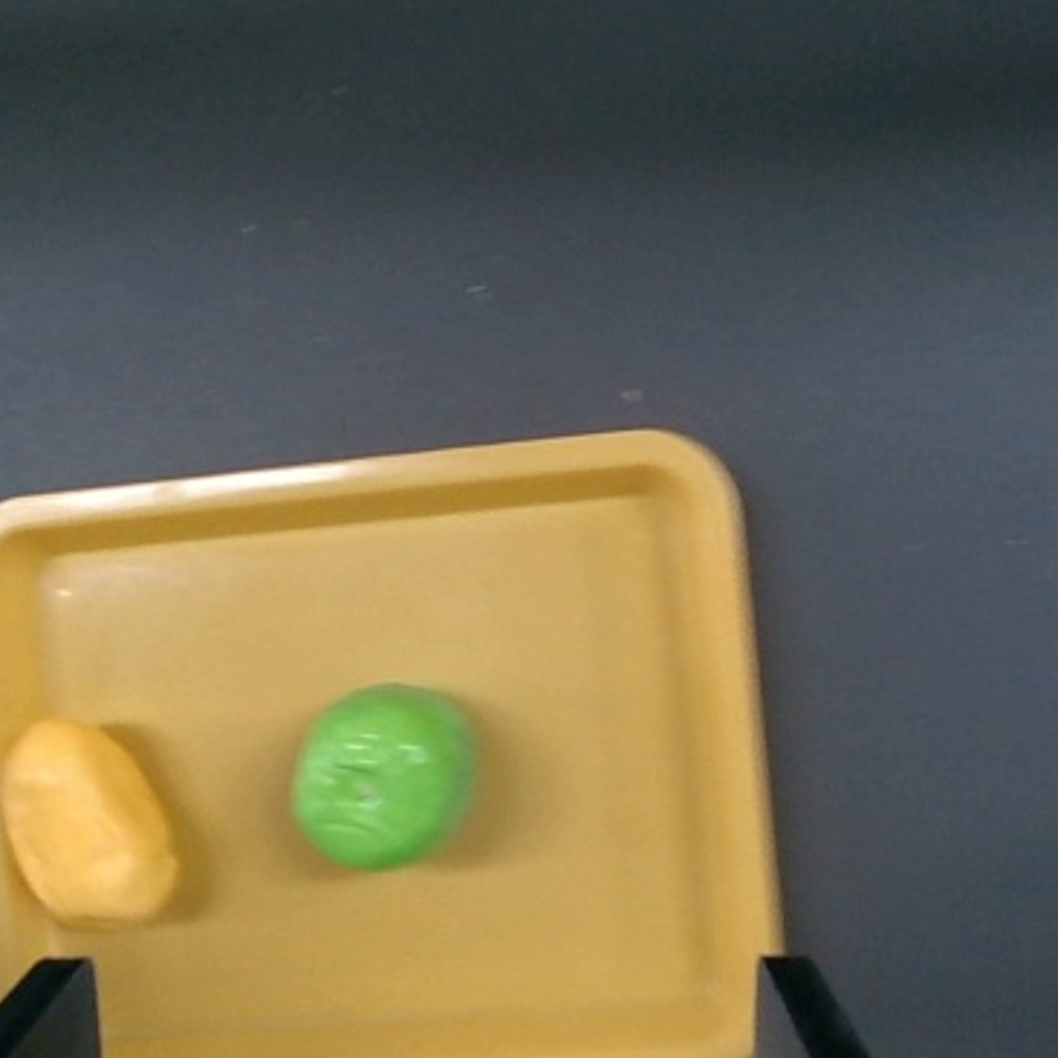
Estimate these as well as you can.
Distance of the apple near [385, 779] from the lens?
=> About 0.425 m.
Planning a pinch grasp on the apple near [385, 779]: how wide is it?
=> About 0.071 m.
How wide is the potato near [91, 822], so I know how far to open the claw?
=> About 0.065 m.
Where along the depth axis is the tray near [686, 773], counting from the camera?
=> About 0.474 m.
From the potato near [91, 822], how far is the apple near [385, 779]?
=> About 0.125 m.
